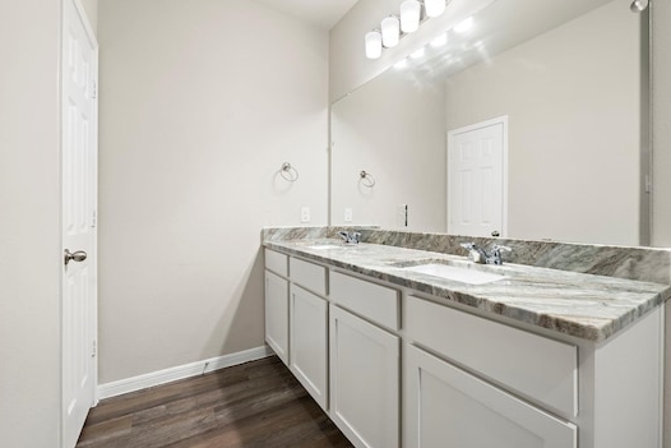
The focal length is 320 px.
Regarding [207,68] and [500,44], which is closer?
[500,44]

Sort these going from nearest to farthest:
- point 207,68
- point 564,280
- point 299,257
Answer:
point 564,280
point 299,257
point 207,68

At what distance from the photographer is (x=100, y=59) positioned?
1.85 meters

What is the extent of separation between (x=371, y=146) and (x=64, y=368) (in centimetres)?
188

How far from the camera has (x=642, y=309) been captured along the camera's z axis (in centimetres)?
69

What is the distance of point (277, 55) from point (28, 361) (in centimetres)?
216

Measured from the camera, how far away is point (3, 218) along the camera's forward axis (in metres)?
0.86

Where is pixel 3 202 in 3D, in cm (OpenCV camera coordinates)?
(-81, -6, 86)

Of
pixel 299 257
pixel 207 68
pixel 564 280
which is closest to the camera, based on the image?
pixel 564 280

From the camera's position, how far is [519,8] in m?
1.20

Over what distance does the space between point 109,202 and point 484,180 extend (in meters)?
2.00

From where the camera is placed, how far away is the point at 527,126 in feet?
3.93

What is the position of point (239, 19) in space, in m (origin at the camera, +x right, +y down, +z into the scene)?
(-0.65, -1.41, 2.21)

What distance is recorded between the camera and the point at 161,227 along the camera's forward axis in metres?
2.04

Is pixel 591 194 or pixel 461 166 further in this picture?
pixel 461 166

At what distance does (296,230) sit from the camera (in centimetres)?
244

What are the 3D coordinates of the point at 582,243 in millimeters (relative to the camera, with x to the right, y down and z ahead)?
(859, 65, 1036)

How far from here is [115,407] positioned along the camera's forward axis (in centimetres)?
187

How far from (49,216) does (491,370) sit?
4.71 ft

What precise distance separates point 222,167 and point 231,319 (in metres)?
1.03

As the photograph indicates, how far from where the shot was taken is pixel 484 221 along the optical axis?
1396mm

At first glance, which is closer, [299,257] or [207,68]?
[299,257]

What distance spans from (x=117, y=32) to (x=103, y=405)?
207cm
